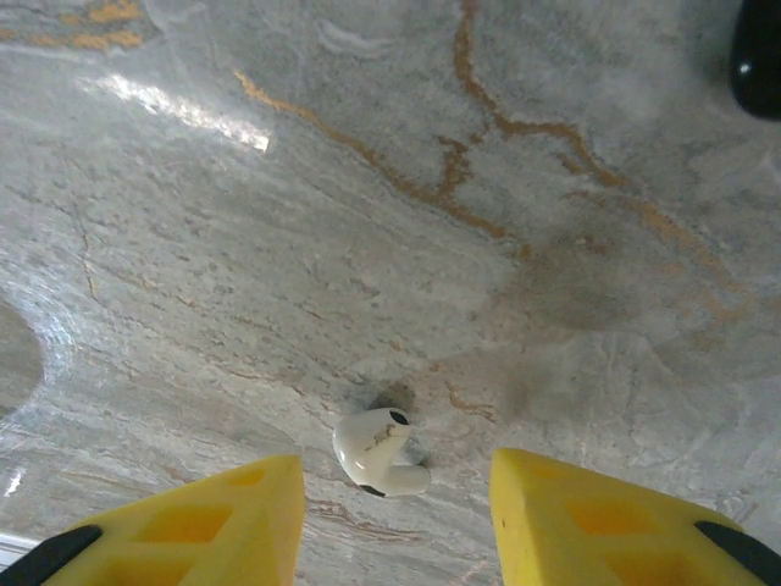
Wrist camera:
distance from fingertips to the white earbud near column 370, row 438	0.009 m
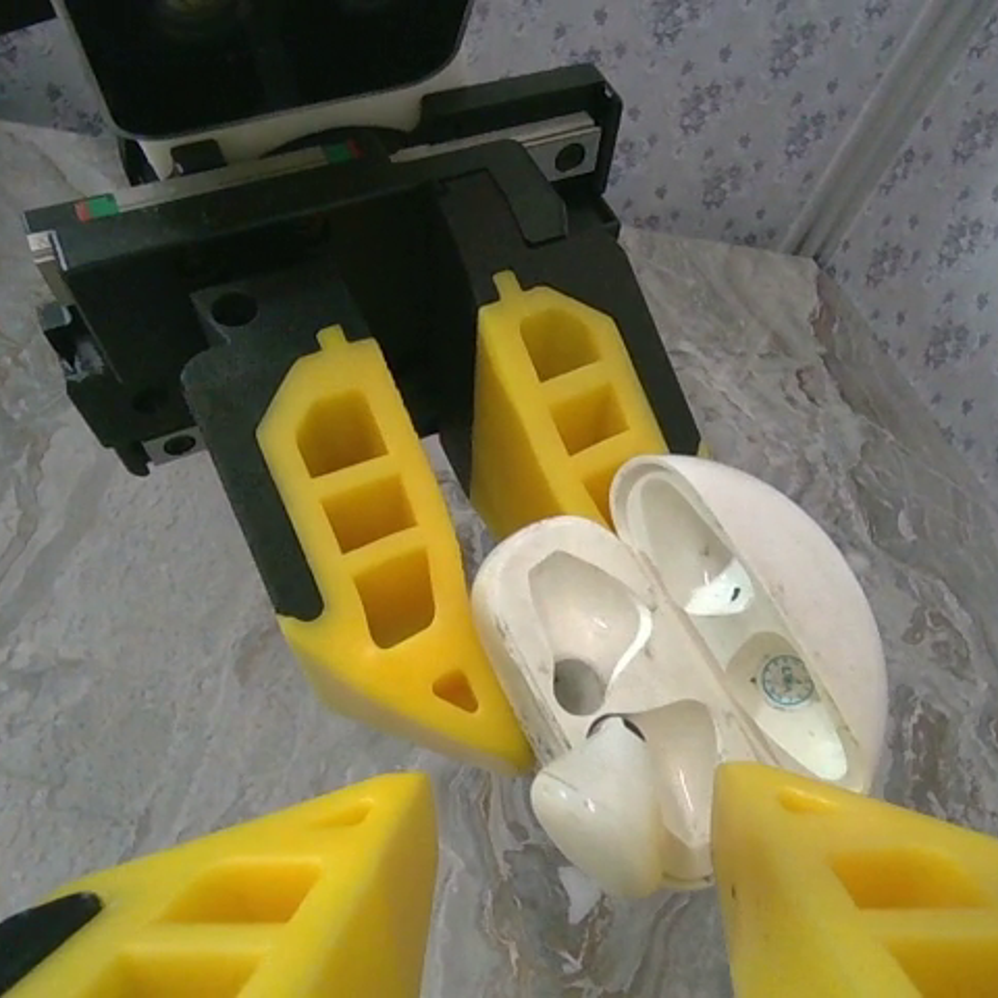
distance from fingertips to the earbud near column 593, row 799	0.011 m
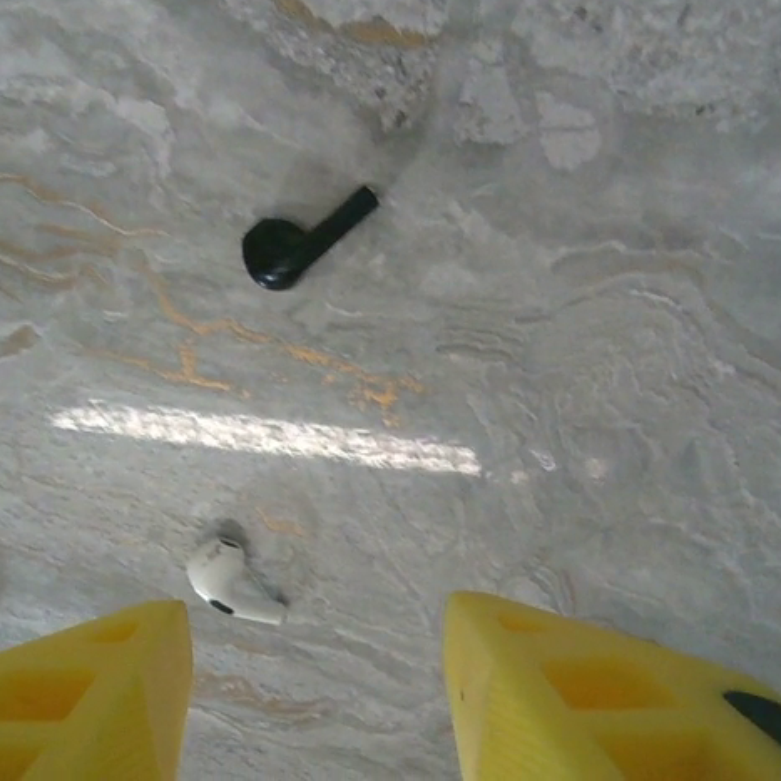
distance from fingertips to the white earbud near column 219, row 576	0.089 m
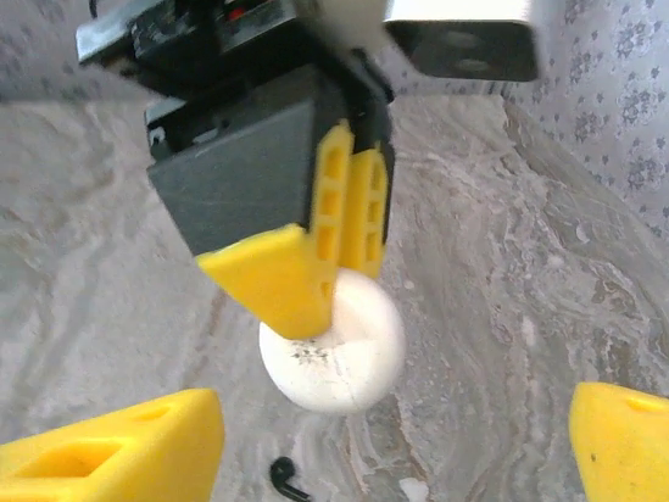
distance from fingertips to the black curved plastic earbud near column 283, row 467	0.242 m
